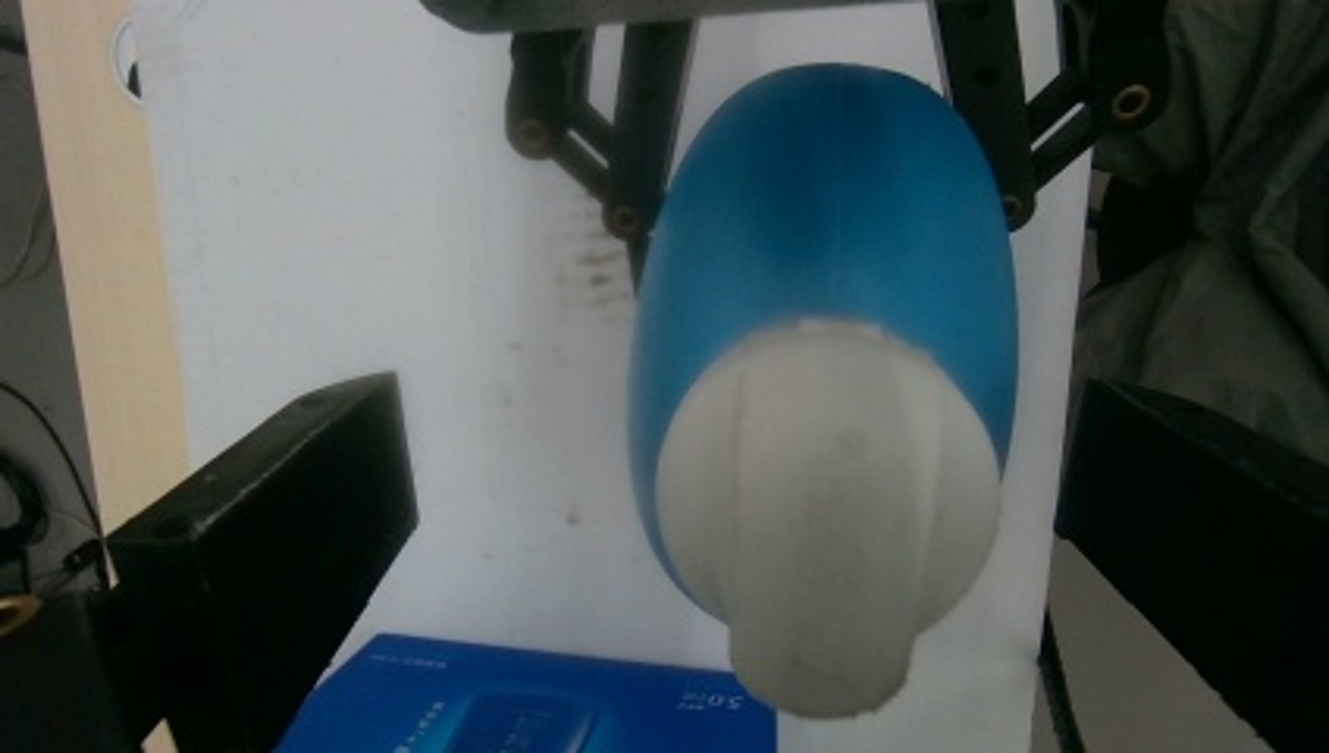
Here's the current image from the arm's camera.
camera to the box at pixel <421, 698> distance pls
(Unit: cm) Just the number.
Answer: 35.5
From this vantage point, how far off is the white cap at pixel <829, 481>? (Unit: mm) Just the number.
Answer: 48
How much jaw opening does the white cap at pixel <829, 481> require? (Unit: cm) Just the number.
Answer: 2.6
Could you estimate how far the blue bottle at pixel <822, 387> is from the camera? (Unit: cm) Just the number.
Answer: 5.0
